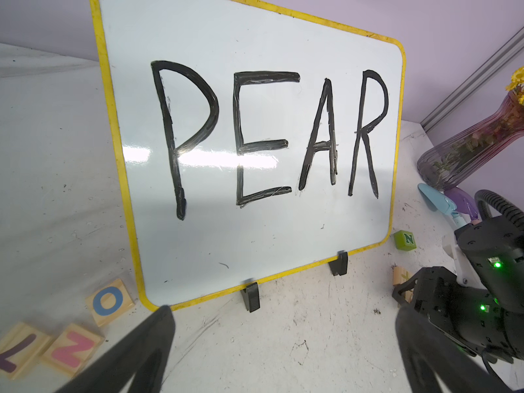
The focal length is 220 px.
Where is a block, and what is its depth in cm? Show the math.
Location: (108, 303)
Edge pixels: (101, 288), (117, 317)
Size in the image = √((117 - 101)² + (317 - 288)²) = 33 px
Actual size ≈ 3.1 cm
Depth = focal length × actual size / size in the image = 220 × 3.1 / 33 = 20.7 cm
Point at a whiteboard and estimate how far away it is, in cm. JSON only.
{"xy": [222, 70], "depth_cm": 20.9}
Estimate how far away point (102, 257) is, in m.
0.240
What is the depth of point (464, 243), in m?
0.210
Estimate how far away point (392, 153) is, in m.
0.337
